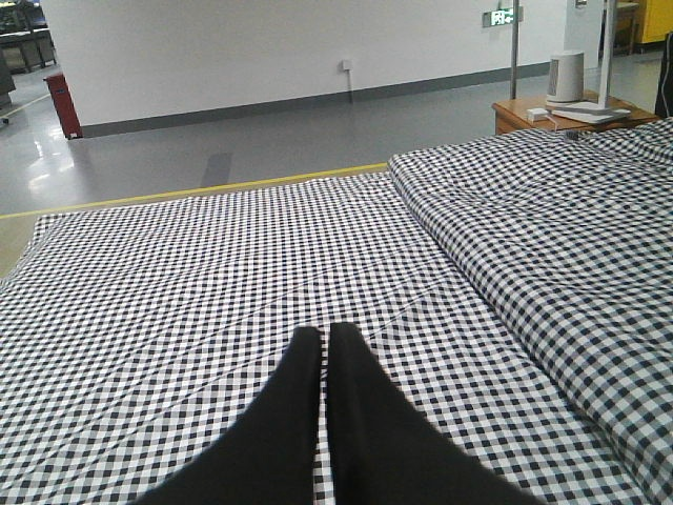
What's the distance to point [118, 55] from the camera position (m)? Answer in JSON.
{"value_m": 4.401}

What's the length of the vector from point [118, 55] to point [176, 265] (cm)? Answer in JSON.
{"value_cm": 385.7}

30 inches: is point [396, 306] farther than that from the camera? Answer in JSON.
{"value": true}

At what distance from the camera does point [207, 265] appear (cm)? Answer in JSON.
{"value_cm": 115.3}

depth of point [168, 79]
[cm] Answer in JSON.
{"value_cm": 450.9}

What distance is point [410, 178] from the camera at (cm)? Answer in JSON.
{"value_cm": 134.3}

